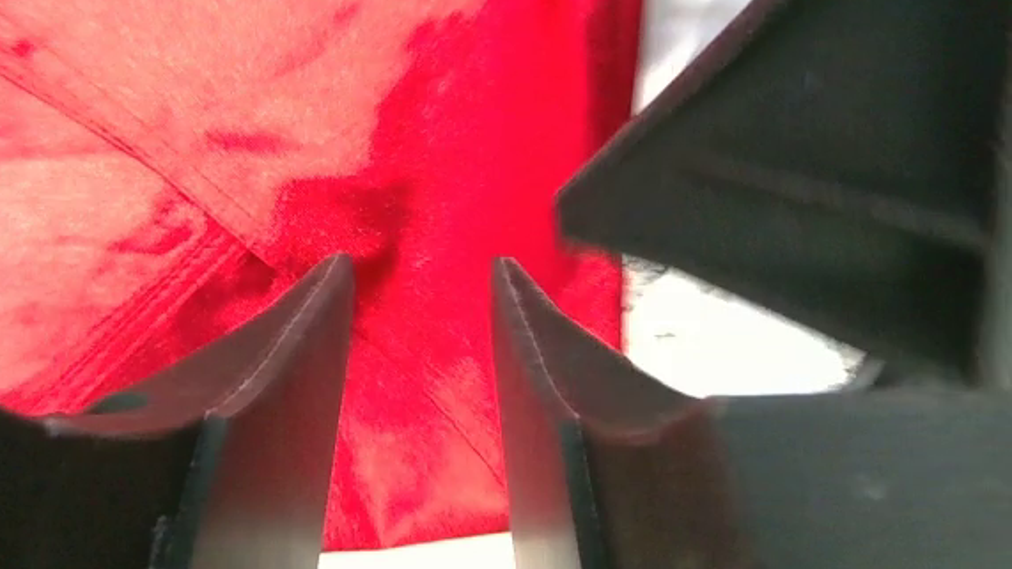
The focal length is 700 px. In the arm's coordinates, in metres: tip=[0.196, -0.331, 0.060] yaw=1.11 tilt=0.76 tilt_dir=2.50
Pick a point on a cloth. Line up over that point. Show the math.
Cloth: at (229, 18)
Going straight down, the gripper lands at: (399, 233)
Error right in the picture ≈ -0.042 m
Error up in the picture ≈ 0.058 m
Picture right, in the arm's axes = (cos(yaw), sin(yaw)) = (cos(1.11), sin(1.11)) = (0.445, 0.896)
Picture up, in the arm's axes = (-sin(yaw), cos(yaw)) = (-0.896, 0.445)
Move = error right * picture right + error up * picture up = -0.042 * (0.445, 0.896) + 0.058 * (-0.896, 0.445) = (-0.071, -0.012) m
Goal = tip + move = (0.196, -0.331) + (-0.071, -0.012) = (0.125, -0.343) m
Length of the move = sqrt((-0.071)^2 + (-0.012)^2) = 0.072 m
Lined up already (within 0.02 m)? 0.072 >= 0.02, so no
